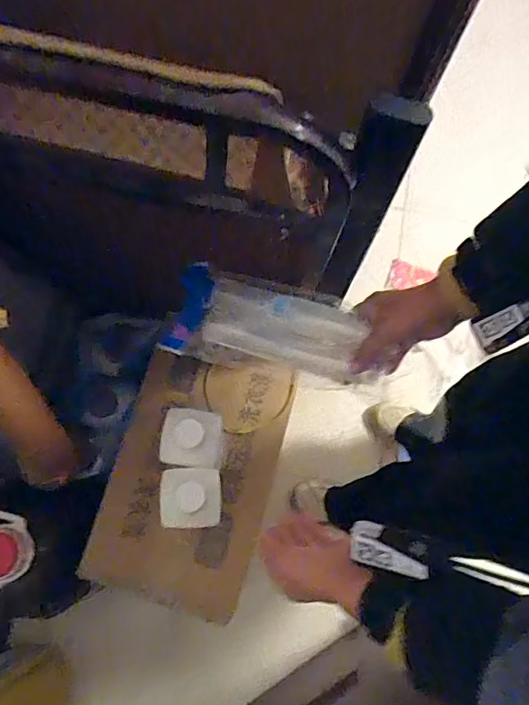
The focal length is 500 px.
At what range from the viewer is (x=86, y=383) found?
991mm

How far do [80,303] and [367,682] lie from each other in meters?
0.911

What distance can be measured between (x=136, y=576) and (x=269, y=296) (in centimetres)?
53.0

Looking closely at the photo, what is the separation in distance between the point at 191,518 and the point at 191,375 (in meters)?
0.328

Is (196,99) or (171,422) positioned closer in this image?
(196,99)

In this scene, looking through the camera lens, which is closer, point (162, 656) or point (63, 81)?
point (63, 81)

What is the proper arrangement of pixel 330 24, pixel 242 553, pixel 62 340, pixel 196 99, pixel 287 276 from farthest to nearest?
pixel 62 340 > pixel 242 553 > pixel 287 276 > pixel 330 24 > pixel 196 99

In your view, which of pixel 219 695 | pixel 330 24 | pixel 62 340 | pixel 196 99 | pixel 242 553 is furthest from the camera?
pixel 219 695

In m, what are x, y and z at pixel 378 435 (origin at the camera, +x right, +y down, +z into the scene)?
(0.297, 0.218, 1.287)

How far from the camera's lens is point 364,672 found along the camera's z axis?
36.74 inches

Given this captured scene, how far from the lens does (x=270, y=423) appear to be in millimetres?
867

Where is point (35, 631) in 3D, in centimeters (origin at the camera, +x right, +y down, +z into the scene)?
(-50.5, 61.4, 103.9)

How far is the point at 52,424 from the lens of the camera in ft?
2.597

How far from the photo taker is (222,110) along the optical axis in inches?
13.27

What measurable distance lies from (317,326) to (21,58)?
362 millimetres

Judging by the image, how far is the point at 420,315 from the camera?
1.679 feet

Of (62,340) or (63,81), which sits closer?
(63,81)

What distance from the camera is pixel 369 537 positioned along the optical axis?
0.397 m

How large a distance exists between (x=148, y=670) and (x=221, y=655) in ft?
0.577

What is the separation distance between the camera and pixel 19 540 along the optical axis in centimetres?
76.4

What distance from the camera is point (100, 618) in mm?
1149

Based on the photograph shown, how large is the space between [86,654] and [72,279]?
855 millimetres

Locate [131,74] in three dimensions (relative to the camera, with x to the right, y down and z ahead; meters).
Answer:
(-0.086, -0.178, 0.330)
